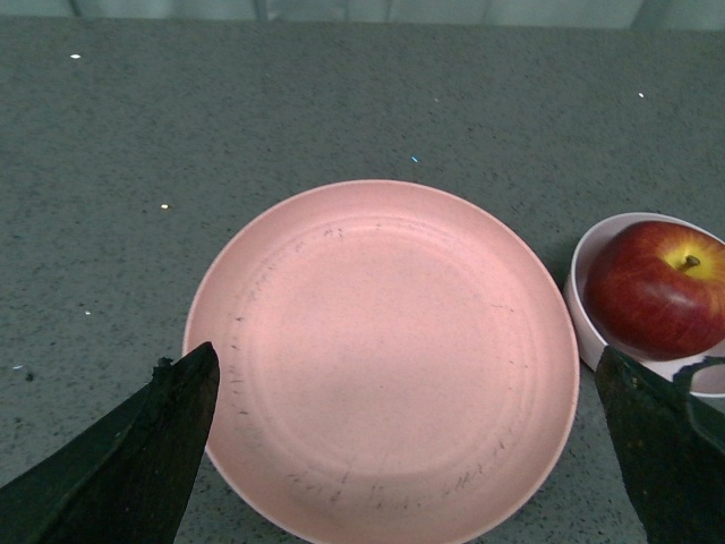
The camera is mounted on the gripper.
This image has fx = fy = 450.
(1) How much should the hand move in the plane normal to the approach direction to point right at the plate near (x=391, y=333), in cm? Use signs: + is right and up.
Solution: [0.8, -10.4]
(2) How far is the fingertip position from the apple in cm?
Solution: 19.9
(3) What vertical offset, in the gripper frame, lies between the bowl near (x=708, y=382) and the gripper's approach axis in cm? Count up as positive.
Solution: -11.0
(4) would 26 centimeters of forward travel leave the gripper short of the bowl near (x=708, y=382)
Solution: no
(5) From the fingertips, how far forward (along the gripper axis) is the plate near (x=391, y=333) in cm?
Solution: 14.9
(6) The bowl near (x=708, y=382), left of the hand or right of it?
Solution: right
